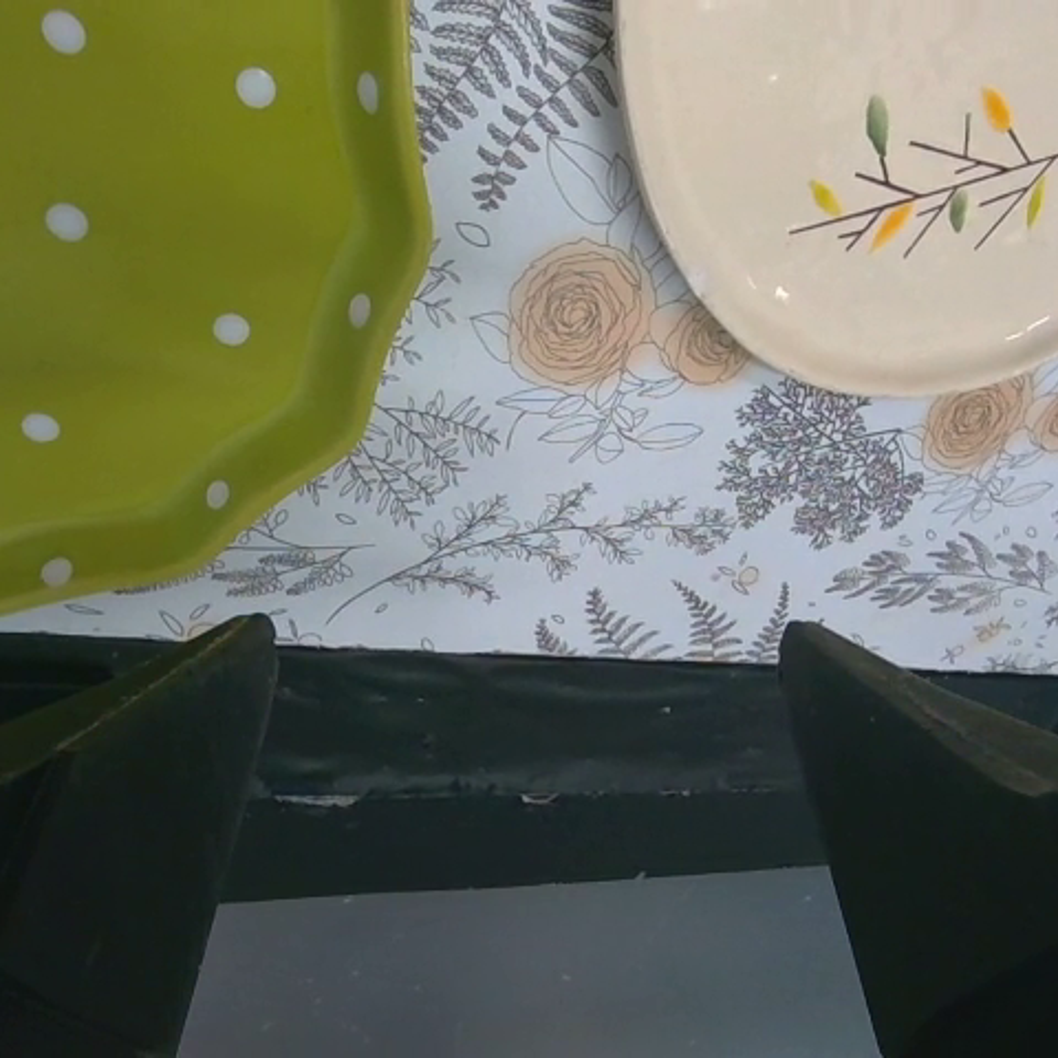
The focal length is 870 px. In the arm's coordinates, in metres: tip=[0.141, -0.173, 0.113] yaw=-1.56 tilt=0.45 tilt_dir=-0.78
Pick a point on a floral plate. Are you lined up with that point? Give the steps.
Floral plate: at (911, 197)
Spot straight below the gripper: (411, 414)
Offset right in the picture: about 0.137 m
Offset up in the picture: about 0.049 m
Picture right, in the arm's axes = (cos(yaw), sin(yaw)) = (cos(-1.56), sin(-1.56)) = (0.011, -1.000)
Picture up, in the arm's axes = (-sin(yaw), cos(yaw)) = (1.000, 0.011)
Move = offset right * picture right + offset up * picture up = 0.137 * (0.011, -1.000) + 0.049 * (1.000, 0.011) = (0.051, -0.136) m
Target = tip + move = (0.141, -0.173) + (0.051, -0.136) = (0.192, -0.309) m
Distance to move = sqrt(0.051^2 + (-0.136)^2) = 0.145 m
Lined up (within 0.02 m)? 0.145 >= 0.02, so no
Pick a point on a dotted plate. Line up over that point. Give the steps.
Dotted plate: at (142, 219)
Spot straight below the gripper: (411, 414)
Offset right in the picture: about -0.054 m
Offset up in the picture: about 0.056 m
Picture right, in the arm's axes = (cos(yaw), sin(yaw)) = (cos(-1.56), sin(-1.56)) = (0.011, -1.000)
Picture up, in the arm's axes = (-sin(yaw), cos(yaw)) = (1.000, 0.011)
Move = offset right * picture right + offset up * picture up = -0.054 * (0.011, -1.000) + 0.056 * (1.000, 0.011) = (0.055, 0.055) m
Target = tip + move = (0.141, -0.173) + (0.055, 0.055) = (0.196, -0.118) m
Distance to move = sqrt(0.055^2 + 0.055^2) = 0.078 m
Lined up to begin with (within 0.02 m)? 0.078 >= 0.02, so no
